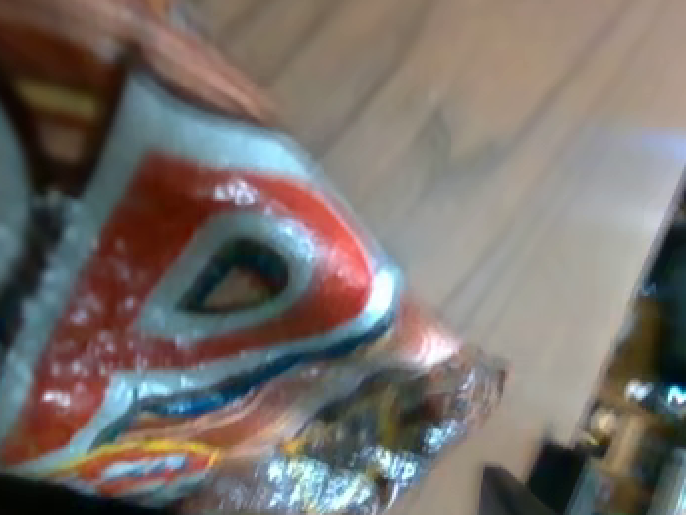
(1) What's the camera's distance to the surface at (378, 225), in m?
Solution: Approx. 0.125m.
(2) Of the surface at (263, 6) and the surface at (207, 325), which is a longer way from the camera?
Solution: The surface at (263, 6).
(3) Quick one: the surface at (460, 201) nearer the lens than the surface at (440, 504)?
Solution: Yep.
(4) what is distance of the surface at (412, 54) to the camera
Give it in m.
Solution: Approx. 0.123m.
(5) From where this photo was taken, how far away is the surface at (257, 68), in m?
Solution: Approx. 0.091m.
